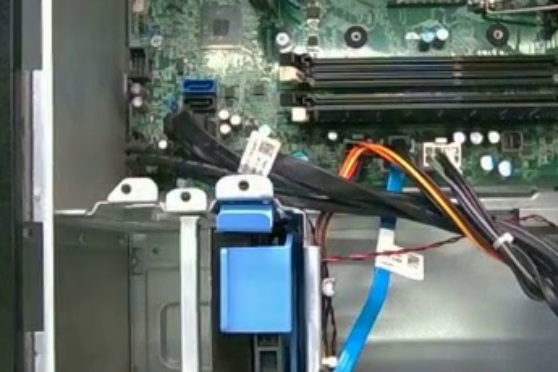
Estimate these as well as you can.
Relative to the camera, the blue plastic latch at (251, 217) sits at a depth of 19.1cm.
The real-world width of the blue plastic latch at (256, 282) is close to 2.2cm.
